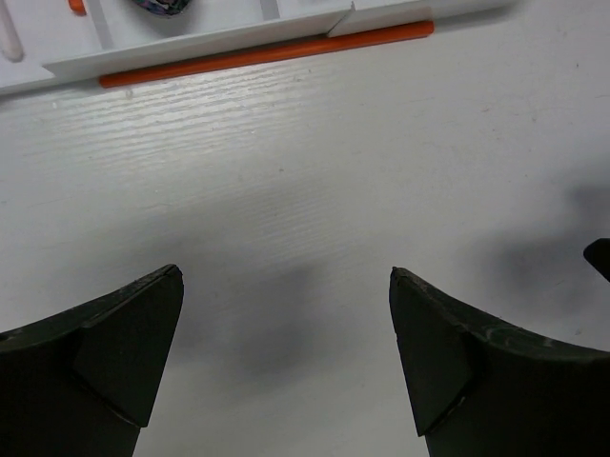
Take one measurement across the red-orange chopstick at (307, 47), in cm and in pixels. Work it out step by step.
True span ≈ 19.0 cm
Edge pixels: (99, 82), (434, 27)
Apparent span = √((434 - 99)² + (82 - 27)²) = 339 px
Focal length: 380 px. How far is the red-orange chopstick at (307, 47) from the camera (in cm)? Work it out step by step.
Depth = focal length · true span / apparent span = 380 · 19.0 / 339 = 21.3 cm
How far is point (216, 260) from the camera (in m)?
0.22
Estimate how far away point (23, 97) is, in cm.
18.1
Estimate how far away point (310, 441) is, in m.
0.26
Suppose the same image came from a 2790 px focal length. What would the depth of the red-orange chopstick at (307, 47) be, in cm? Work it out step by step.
Depth = focal length · true span / apparent span = 2790 · 19.0 / 339 = 156.4 cm
